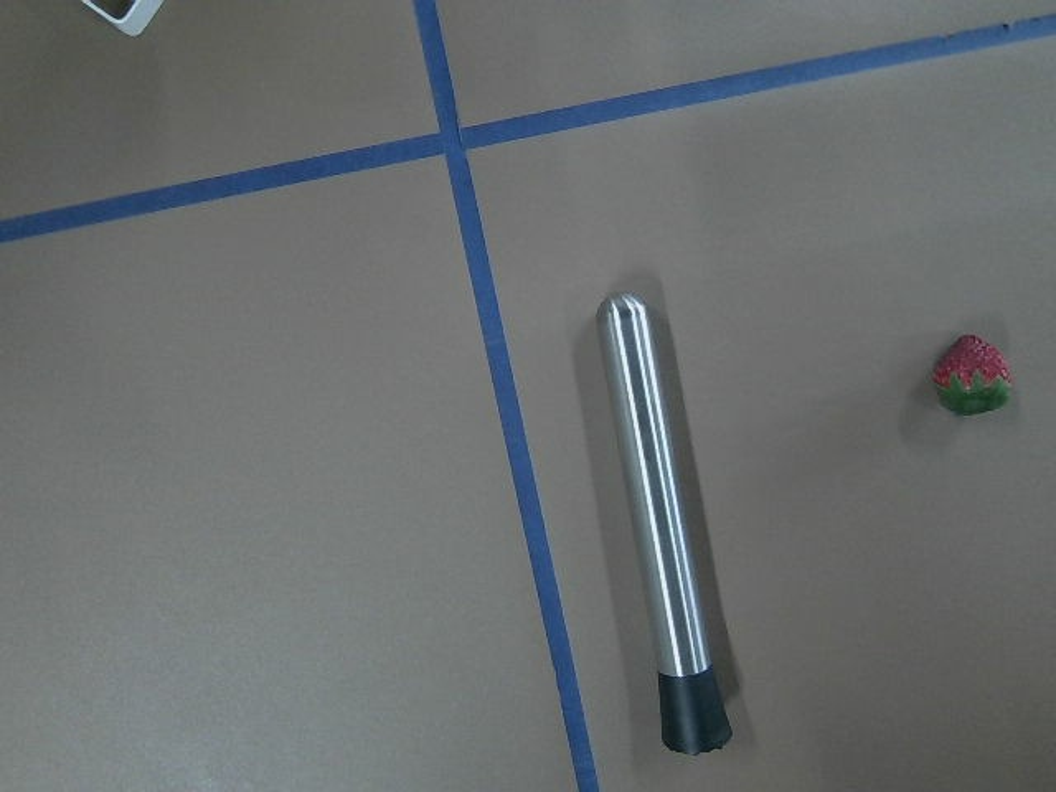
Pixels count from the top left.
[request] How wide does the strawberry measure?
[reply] approx. 3.3 cm
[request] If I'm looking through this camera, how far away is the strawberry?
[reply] approx. 34.0 cm
